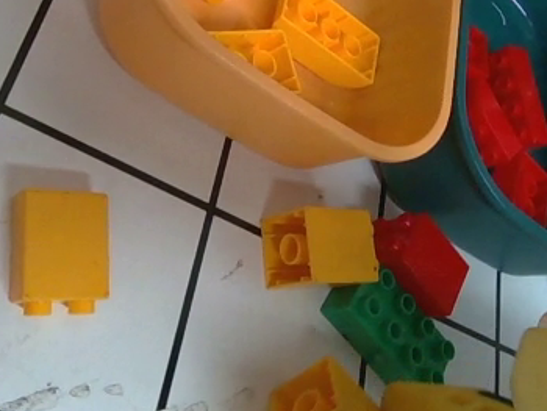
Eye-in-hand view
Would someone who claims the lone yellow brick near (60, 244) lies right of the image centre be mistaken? yes
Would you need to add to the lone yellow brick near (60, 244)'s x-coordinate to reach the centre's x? yes
